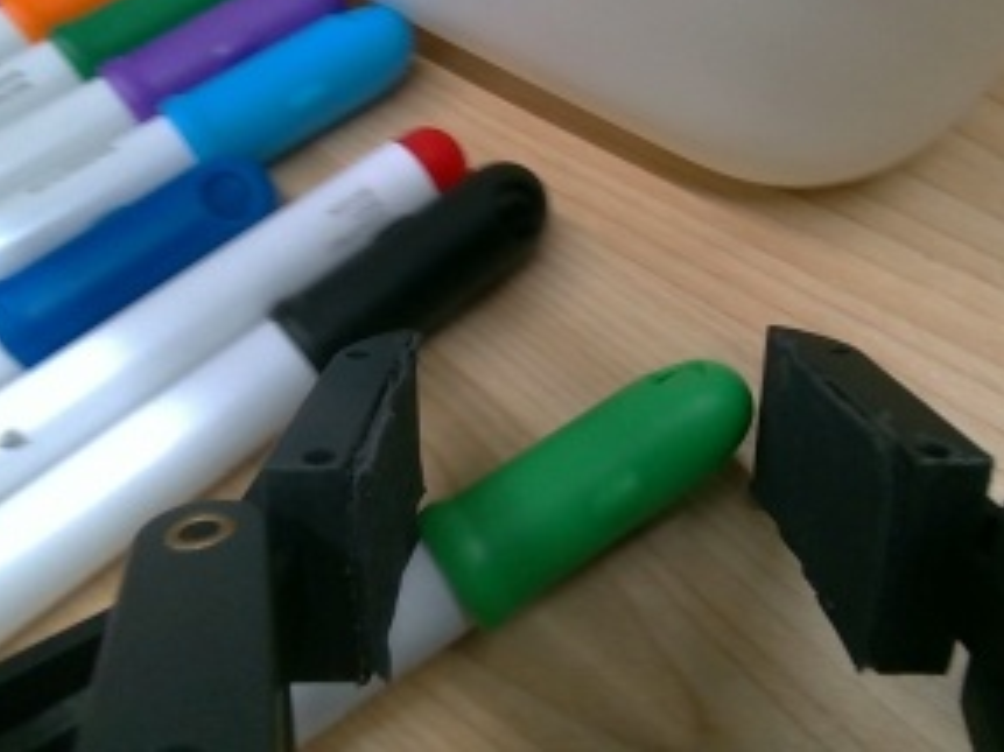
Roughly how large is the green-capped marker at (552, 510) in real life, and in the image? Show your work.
Actual size ≈ 4.3 cm
Endpoints: (444, 577), (746, 393)
Size in the image = √((746 − 444)² + (577 − 393)²) = 354 px
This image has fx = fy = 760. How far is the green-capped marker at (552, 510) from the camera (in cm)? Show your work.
Depth = focal length × actual size / size in the image = 760 × 4.3 / 354 = 9.2 cm
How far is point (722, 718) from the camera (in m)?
0.095
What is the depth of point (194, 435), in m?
0.104
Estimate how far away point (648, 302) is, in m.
0.125
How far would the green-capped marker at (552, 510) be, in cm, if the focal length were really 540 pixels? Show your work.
Depth = focal length × actual size / size in the image = 540 × 4.3 / 354 = 6.6 cm
